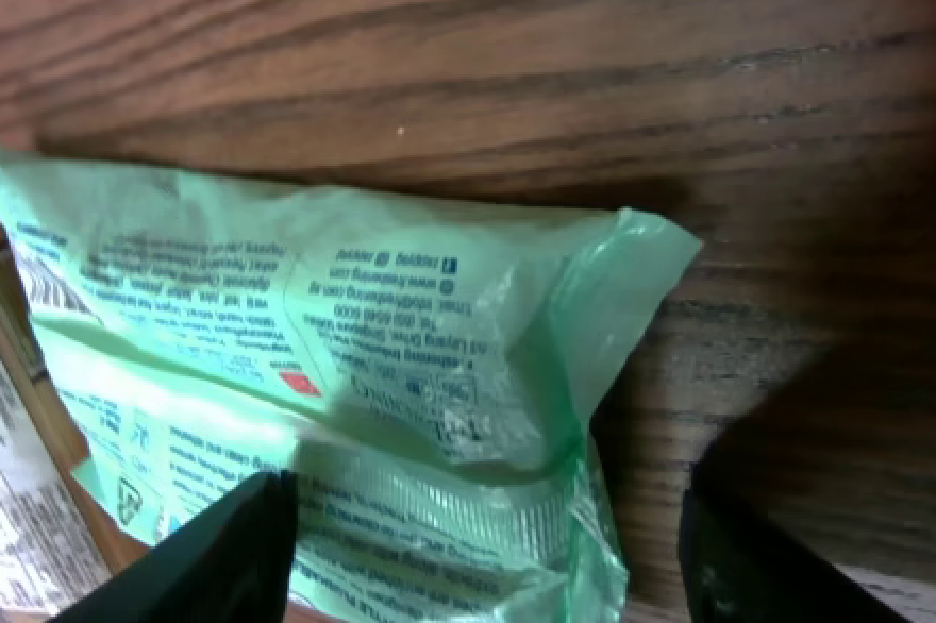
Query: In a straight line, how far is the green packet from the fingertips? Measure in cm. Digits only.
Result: 3.1
